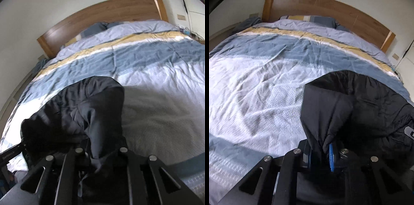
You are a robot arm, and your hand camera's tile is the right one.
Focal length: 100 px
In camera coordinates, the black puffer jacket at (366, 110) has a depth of 201 millimeters.
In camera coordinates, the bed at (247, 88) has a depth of 223 millimeters.
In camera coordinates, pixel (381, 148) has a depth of 154 millimeters.
